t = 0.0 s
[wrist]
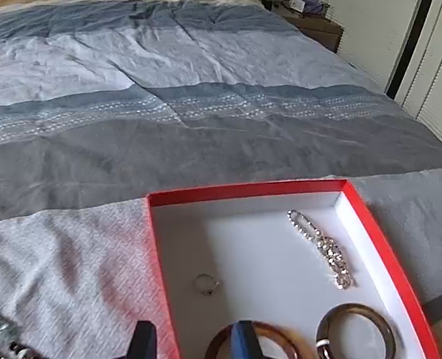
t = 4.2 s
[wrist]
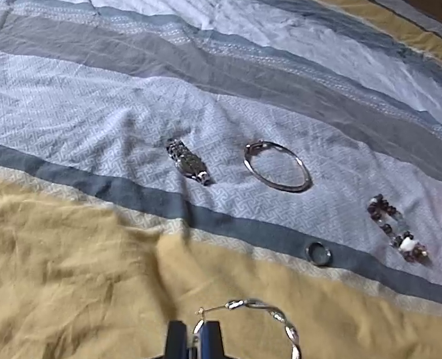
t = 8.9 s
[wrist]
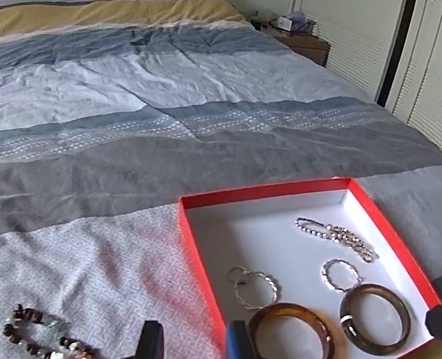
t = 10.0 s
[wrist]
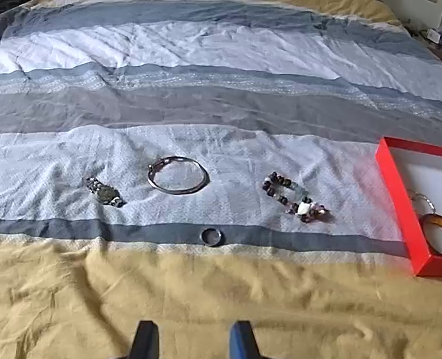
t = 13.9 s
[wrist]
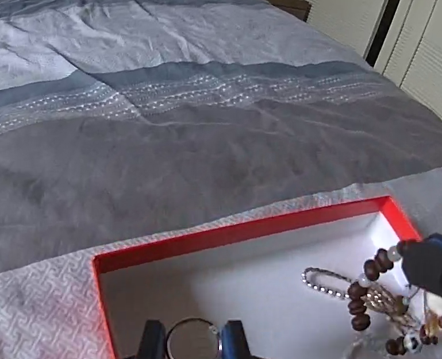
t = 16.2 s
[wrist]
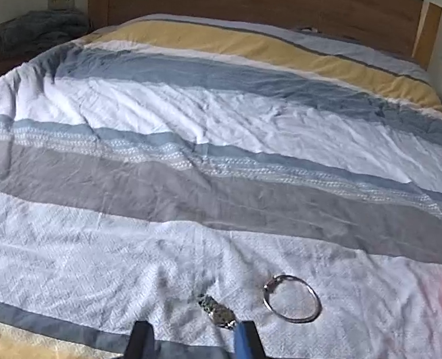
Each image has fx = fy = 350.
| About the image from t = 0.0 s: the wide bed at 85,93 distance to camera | 494 mm |
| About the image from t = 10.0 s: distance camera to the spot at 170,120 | 512 mm |
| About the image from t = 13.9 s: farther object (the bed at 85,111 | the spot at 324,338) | the bed at 85,111 |
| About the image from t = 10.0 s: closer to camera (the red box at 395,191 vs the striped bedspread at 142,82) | the red box |
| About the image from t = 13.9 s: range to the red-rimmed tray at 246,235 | 197 mm |
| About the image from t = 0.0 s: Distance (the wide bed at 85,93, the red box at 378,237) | 436 mm |
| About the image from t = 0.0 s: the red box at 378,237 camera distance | 306 mm |
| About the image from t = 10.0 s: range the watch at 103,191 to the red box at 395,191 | 358 mm |
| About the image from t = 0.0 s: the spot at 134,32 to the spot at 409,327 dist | 758 mm |
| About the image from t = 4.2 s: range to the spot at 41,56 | 413 mm |
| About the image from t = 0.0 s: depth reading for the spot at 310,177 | 405 mm |
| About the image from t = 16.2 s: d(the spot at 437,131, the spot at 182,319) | 1176 mm |
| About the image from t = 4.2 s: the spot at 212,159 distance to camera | 330 mm |
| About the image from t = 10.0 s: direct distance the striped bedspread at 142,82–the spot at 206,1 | 738 mm |
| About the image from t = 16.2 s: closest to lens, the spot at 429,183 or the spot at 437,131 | the spot at 429,183 |
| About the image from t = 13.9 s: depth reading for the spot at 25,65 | 387 mm |
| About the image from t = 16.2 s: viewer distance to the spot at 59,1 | 1691 mm |
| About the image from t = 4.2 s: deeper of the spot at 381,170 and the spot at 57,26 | the spot at 57,26 |
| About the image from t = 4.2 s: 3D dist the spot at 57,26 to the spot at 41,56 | 129 mm |
